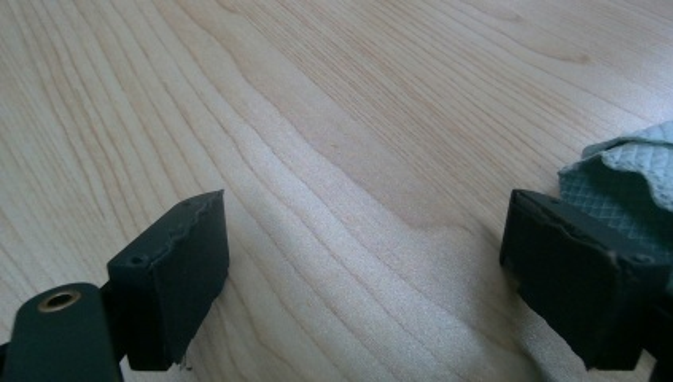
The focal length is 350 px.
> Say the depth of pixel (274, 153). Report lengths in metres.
0.117 m
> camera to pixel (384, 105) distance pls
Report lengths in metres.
0.127 m
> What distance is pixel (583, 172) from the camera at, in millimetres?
94 mm
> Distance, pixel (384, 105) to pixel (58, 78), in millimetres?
128 mm
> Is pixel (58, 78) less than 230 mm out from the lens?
yes
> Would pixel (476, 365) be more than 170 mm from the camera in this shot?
no
